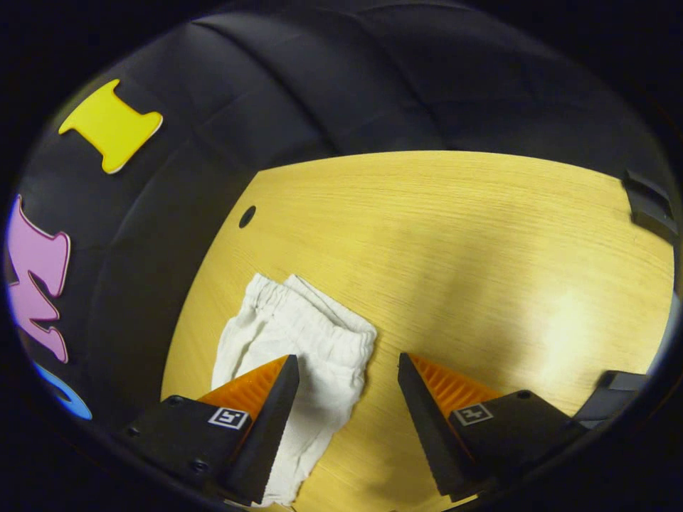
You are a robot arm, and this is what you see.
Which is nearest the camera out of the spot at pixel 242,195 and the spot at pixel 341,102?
Looks like the spot at pixel 341,102.
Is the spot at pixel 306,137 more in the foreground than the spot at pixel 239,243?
no
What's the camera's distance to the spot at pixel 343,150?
It's roughly 58.2 centimetres from the lens.
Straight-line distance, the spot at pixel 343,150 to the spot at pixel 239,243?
My estimate is 41.3 centimetres.
